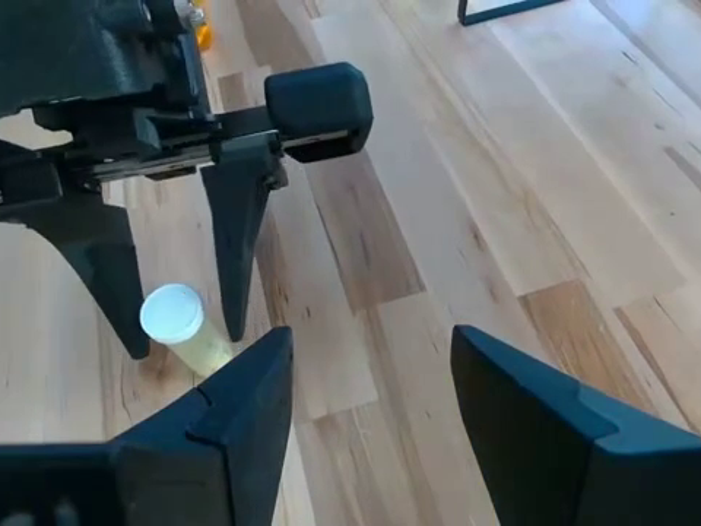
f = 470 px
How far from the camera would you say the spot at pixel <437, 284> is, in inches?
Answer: 10.4 in or so.
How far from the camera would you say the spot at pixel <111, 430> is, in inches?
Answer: 9.1 in or so.
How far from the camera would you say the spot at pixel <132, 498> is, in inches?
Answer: 1.5 in or so.
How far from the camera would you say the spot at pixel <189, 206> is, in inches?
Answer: 12.0 in or so.
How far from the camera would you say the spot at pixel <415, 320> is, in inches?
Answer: 10.0 in or so.
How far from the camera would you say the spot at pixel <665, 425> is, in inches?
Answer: 2.5 in or so.
